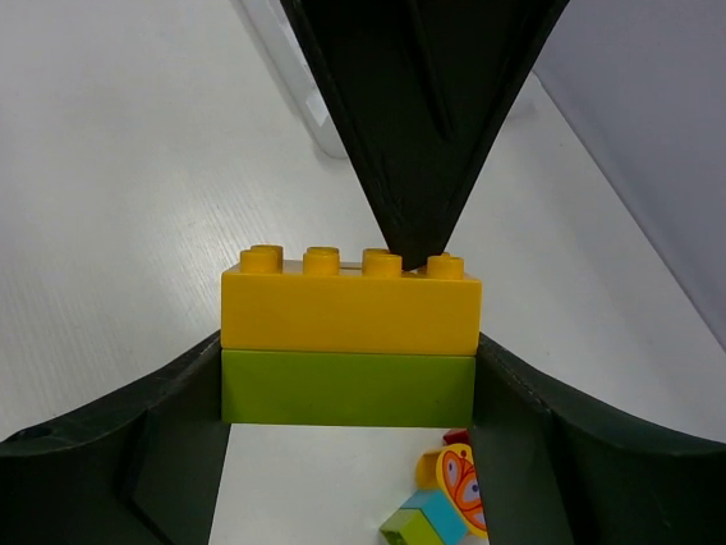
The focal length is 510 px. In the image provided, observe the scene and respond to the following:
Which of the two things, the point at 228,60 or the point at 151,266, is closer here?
the point at 151,266

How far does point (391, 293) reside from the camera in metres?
0.122

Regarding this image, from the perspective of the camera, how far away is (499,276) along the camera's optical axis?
456 mm

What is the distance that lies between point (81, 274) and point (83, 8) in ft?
0.799

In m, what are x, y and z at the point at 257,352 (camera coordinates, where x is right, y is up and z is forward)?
(-0.026, -0.019, 0.122)

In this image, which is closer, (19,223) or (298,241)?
(19,223)

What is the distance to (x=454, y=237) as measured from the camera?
457mm

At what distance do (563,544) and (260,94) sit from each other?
434 mm

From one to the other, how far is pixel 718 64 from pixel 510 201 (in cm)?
22.8

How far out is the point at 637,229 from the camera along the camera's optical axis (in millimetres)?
558

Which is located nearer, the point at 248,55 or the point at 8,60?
the point at 8,60

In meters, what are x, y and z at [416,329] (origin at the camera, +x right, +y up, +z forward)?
(0.013, -0.014, 0.124)

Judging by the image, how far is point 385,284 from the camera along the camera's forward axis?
122mm

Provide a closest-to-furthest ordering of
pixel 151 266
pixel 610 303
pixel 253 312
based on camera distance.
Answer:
pixel 253 312 < pixel 151 266 < pixel 610 303

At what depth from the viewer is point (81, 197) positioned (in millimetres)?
346

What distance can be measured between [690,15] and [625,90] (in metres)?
0.089

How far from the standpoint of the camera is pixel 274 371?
0.402 ft

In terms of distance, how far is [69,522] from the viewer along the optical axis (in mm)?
60

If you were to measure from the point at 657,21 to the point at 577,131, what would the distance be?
0.441 ft

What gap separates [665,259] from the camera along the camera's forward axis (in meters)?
0.573

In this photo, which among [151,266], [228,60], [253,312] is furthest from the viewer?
[228,60]

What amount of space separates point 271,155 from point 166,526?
1.184ft

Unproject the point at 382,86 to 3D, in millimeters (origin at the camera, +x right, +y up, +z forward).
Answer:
(4, 41, 111)
